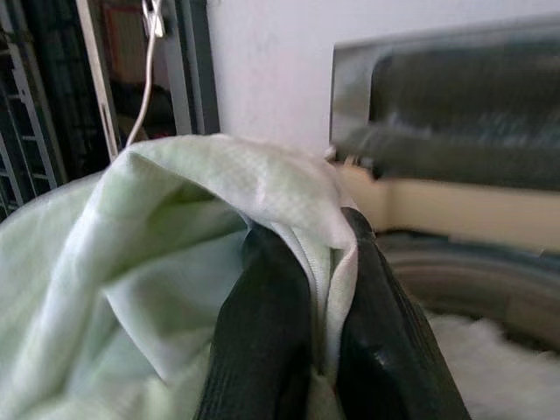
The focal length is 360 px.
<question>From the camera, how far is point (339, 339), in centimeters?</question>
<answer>It's roughly 6.2 centimeters from the lens.</answer>
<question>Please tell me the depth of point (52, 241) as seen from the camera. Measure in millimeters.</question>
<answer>I'd say 94 millimeters.</answer>
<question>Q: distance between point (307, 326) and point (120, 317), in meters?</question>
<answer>Close to 0.040 meters.</answer>
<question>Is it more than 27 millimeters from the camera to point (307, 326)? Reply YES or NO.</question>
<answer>YES</answer>
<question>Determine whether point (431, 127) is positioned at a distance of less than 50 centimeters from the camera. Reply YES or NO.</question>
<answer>YES</answer>
